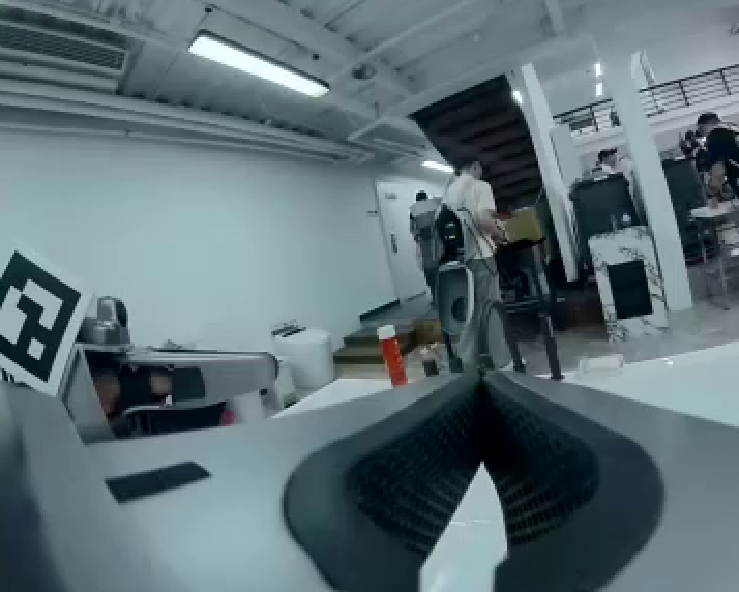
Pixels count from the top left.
> What's the depth of the point at x=373, y=44 in this frame (m)? Tell me briefly.
Roughly 2.45 metres from the viewpoint.
> Can you measure the point at x=648, y=199 to the point at x=268, y=7 (m)? Tell me briefly.
Roughly 3.59 metres.
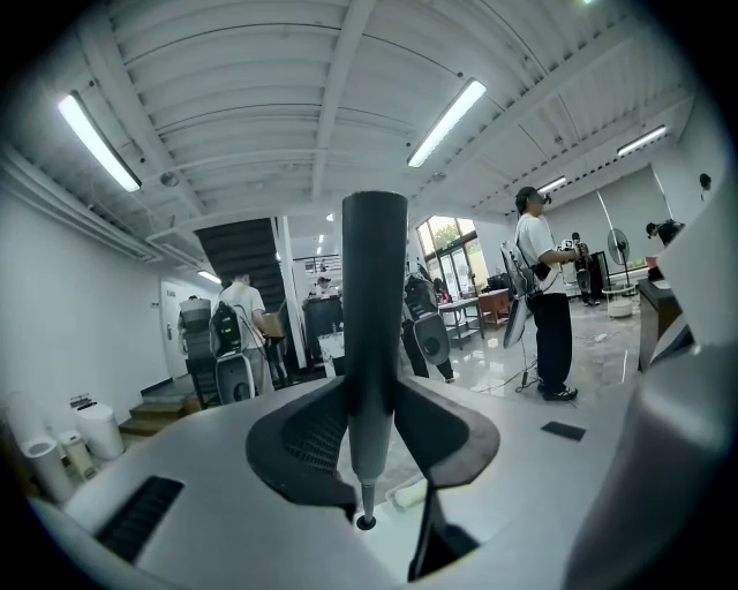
> What's the depth of the point at x=411, y=182 in this frame (m)? Tell me briefly.
Roughly 2.96 metres from the viewpoint.
> Can you measure the point at x=269, y=184 to the point at x=411, y=182 (m)? Tell me briefly.
Roughly 2.47 metres.
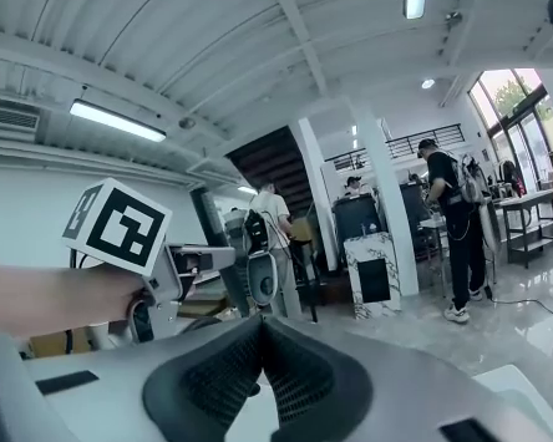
> What's the depth of the point at x=416, y=206 in this frame (m)? Tell me briefly.
Roughly 2.41 metres from the viewpoint.
> Can you measure the point at x=308, y=89 to the point at x=416, y=206 (m)? Tell me briefly.
Roughly 2.39 metres.
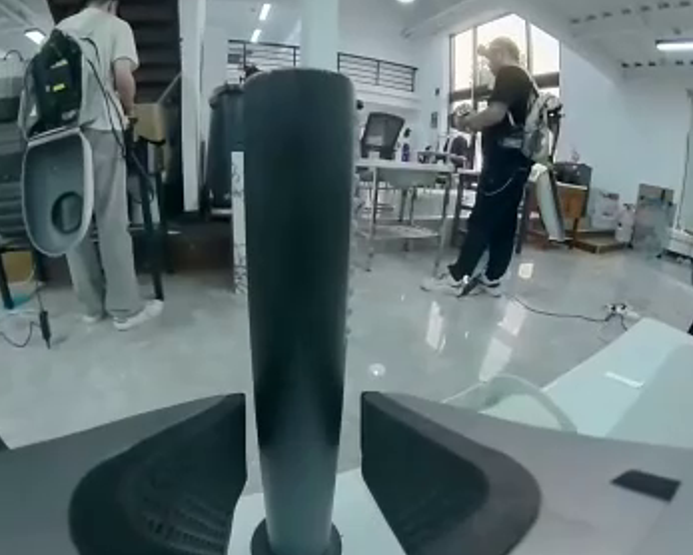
> What's the depth of the point at x=536, y=336 in this frame (m)? Tell me briefly.
Roughly 1.65 metres from the viewpoint.
> Can you measure the point at x=186, y=372 to the point at x=150, y=338 (m)? Tell me briefly.
Roughly 0.36 metres.
